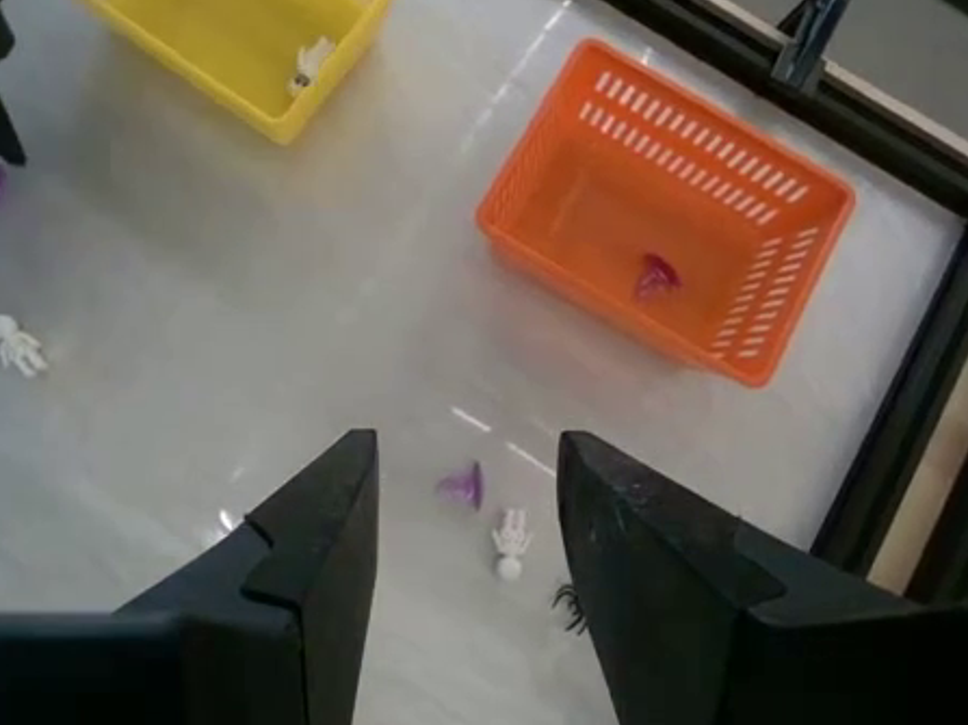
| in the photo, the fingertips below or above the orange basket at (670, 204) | Below |
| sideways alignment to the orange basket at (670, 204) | Right 127 millimetres |
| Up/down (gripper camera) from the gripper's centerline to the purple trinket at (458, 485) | Down |
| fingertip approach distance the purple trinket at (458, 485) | 213 millimetres |
